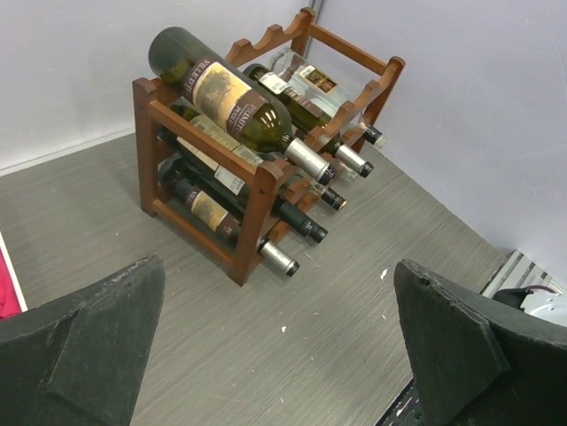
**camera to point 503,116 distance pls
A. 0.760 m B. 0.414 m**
A

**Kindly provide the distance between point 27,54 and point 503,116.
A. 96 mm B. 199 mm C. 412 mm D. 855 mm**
D

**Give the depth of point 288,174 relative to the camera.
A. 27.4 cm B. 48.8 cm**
B

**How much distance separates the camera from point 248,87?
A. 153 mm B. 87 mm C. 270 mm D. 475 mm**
D

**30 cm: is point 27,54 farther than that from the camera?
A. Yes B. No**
A

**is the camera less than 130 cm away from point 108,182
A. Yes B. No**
A

